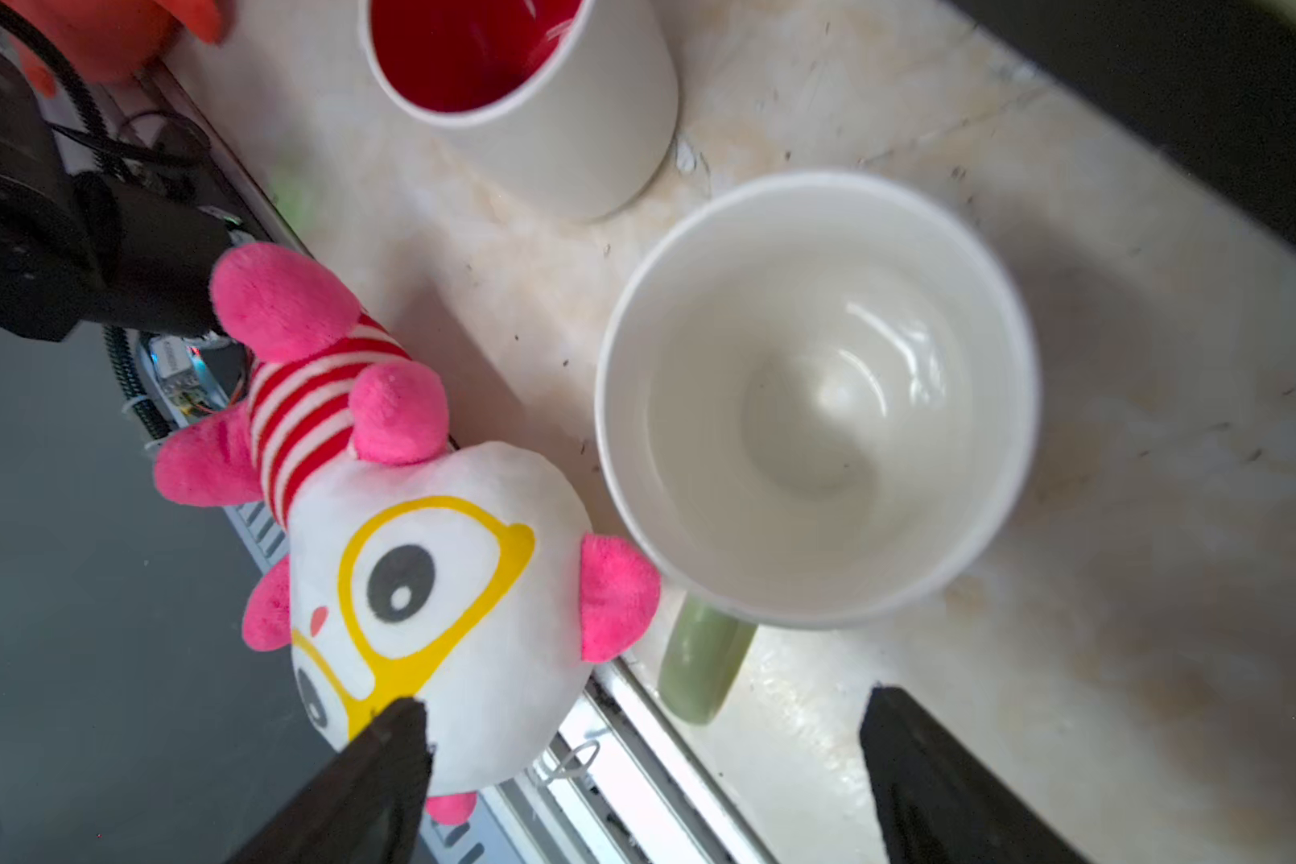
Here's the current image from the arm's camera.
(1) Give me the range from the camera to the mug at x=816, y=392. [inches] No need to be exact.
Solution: 8 in
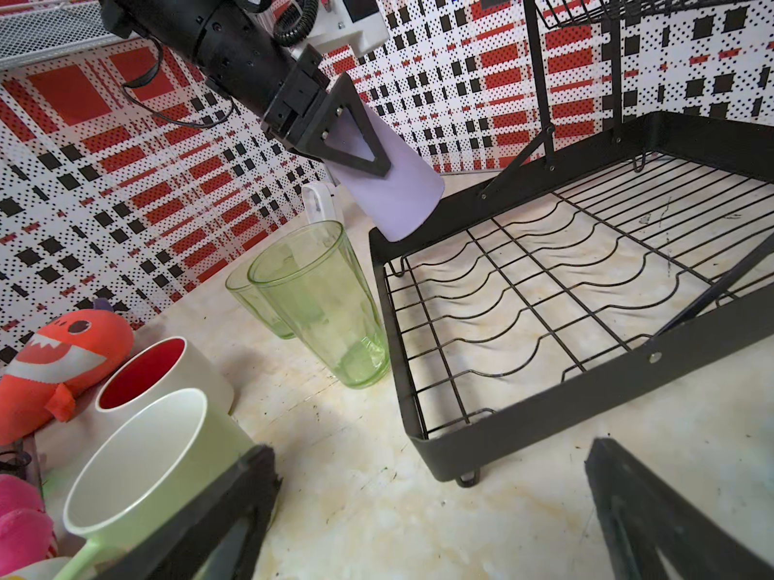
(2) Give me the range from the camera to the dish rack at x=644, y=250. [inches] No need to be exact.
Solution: 13 in
